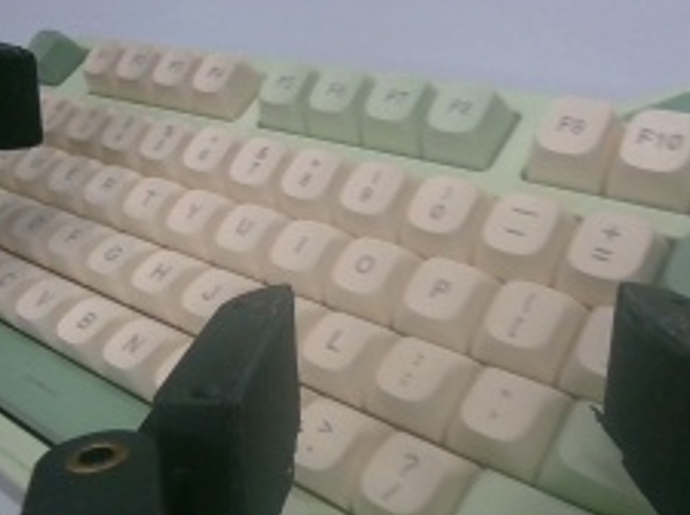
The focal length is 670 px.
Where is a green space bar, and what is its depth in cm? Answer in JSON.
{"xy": [32, 381], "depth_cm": 15.7}
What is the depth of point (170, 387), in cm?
7.4
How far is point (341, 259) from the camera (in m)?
0.15
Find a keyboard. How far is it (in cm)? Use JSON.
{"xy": [455, 209], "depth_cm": 14.3}
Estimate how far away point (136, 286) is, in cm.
16.3
